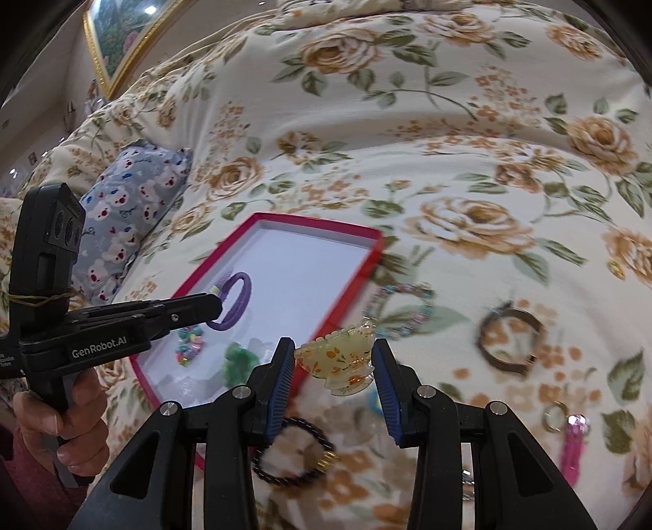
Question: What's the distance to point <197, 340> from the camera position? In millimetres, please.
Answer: Roughly 254 mm

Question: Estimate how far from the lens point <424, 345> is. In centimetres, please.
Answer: Roughly 19.1 cm

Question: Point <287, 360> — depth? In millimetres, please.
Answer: Roughly 102 mm

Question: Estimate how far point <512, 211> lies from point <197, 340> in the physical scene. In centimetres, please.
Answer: Roughly 41.5 cm

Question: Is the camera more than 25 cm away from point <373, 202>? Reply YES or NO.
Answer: YES

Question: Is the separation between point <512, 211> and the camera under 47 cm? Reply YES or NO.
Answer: YES

